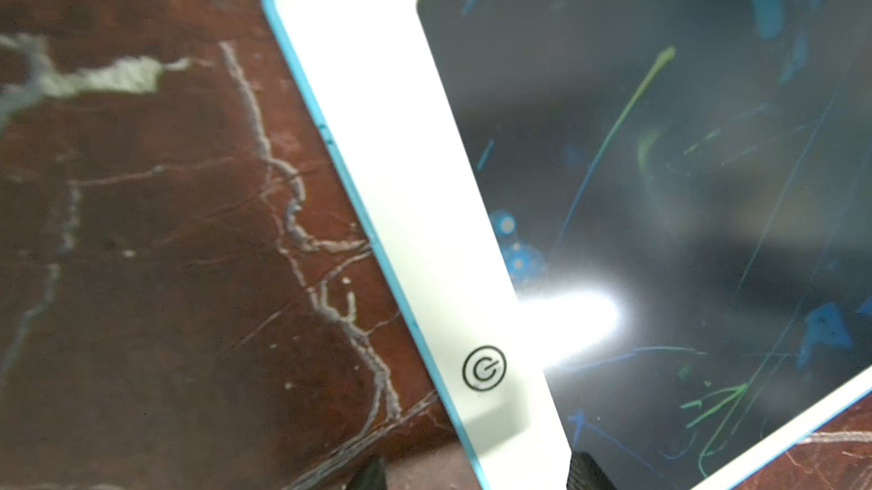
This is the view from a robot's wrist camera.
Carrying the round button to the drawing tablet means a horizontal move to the right in the frame.
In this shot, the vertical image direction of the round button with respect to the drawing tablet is down.
